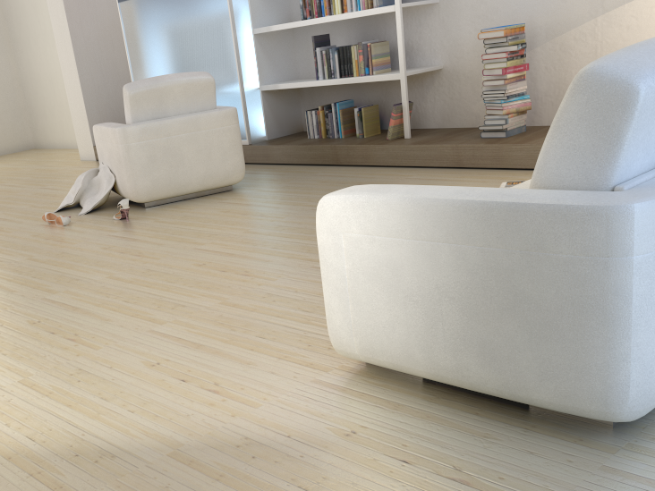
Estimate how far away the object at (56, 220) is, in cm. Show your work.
Opposite edges: (42, 217), (70, 222)
Actual size: about 19.8 cm
Size in the image = sqrt((70 - 42)^2 + (222 - 217)^2) = 28 px
Focal length: about 790 px
Depth = focal length * actual size / size in the image = 790 * 19.8 / 28 = 558.6 cm
